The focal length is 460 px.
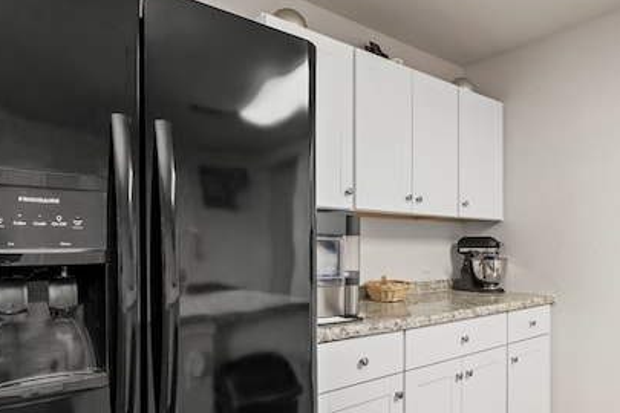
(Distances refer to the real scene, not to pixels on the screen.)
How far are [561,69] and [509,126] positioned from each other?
1.48ft

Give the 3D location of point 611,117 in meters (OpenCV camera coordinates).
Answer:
(1.71, -0.50, 2.50)

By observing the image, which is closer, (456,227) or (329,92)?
(329,92)

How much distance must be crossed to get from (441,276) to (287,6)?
1904mm

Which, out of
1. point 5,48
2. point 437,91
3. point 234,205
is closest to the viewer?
point 5,48

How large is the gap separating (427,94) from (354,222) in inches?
39.2

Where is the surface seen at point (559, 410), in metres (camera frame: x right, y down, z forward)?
(1.53, 1.25, 2.62)

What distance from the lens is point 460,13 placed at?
8.63 ft

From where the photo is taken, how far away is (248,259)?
4.17 feet

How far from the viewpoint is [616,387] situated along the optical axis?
2.36 meters

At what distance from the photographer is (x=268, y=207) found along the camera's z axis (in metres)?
1.32

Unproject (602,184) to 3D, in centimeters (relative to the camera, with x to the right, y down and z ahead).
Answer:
(167, -13, 251)

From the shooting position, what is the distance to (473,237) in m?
2.94

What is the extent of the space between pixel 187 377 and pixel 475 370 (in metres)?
1.63

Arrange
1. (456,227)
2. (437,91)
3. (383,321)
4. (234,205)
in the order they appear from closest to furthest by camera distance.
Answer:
1. (234,205)
2. (383,321)
3. (437,91)
4. (456,227)

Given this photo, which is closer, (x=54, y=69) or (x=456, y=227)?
(x=54, y=69)

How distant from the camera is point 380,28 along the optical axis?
287 centimetres

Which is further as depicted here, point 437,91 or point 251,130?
point 437,91

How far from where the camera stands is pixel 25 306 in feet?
3.34

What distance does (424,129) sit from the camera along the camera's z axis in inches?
100

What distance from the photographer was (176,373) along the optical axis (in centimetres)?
113

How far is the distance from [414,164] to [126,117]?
1.68m

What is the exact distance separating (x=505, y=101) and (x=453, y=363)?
1.85 m
